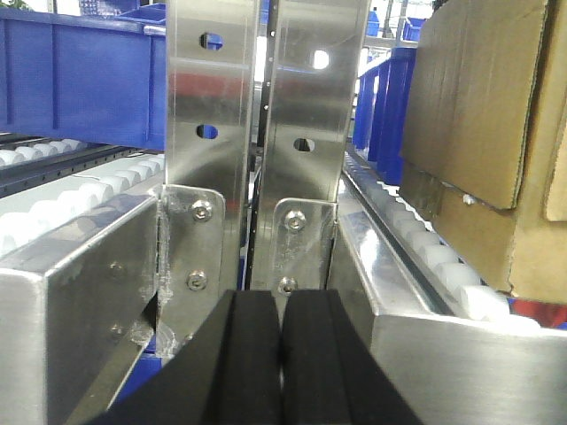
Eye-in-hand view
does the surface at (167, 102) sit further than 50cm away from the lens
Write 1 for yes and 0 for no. 0
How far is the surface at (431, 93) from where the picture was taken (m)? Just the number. 0.448
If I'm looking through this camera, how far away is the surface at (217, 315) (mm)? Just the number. 99
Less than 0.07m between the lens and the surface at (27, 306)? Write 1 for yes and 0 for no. 0
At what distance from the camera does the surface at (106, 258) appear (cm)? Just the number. 19.5
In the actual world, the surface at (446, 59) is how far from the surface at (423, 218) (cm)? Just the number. 15.6
